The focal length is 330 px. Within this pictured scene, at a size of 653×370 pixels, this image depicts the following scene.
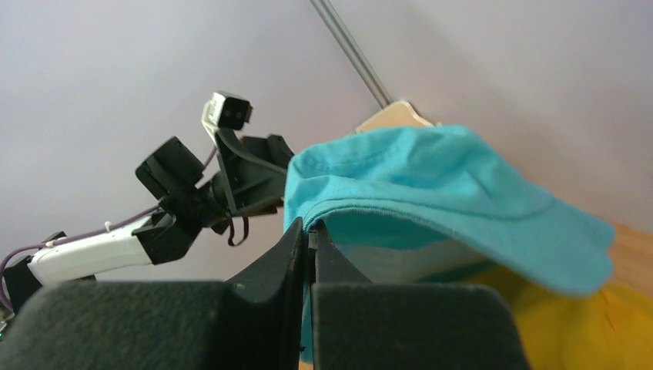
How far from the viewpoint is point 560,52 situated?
1.148ft

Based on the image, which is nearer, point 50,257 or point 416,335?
point 416,335

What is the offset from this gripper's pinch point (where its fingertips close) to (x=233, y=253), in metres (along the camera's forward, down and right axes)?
(0.766, 0.175, -0.242)

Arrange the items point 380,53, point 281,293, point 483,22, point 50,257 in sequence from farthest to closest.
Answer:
point 380,53, point 50,257, point 483,22, point 281,293

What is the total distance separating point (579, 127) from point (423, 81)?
0.312 meters

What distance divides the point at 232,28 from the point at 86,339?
858mm

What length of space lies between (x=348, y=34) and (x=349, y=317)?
868 millimetres

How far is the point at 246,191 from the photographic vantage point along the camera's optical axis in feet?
1.180

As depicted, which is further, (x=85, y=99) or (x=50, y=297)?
(x=85, y=99)

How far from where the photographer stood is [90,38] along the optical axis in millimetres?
723

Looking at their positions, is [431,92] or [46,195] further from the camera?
[46,195]

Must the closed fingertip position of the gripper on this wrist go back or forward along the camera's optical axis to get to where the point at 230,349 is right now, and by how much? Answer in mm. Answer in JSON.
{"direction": "back", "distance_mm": 109}

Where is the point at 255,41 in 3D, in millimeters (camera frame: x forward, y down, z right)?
(794, -341, -164)

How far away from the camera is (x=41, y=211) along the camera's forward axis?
793 mm

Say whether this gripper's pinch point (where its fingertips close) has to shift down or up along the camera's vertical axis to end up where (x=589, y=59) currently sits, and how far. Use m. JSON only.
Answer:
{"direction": "up", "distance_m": 0.143}

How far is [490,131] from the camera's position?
573 mm

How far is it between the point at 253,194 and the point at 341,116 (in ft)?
1.877

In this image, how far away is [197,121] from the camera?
813 mm

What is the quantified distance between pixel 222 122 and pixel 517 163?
1.603ft

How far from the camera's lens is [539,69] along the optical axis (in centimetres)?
38.9

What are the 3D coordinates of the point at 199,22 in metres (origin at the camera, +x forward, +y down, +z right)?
(0.758, -0.369, -0.287)

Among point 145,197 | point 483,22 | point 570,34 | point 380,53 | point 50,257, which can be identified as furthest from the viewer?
point 145,197

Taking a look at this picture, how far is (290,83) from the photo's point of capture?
2.742 ft

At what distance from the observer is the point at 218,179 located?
1.339 ft

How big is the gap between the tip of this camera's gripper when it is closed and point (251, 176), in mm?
224

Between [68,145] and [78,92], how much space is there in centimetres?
12.5

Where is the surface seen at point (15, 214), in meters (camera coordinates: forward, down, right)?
(0.783, 0.076, -0.737)
